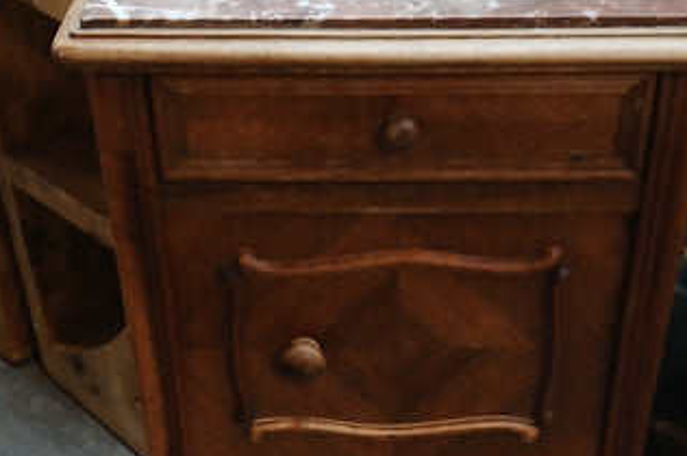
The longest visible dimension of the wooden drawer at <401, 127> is 13 in.
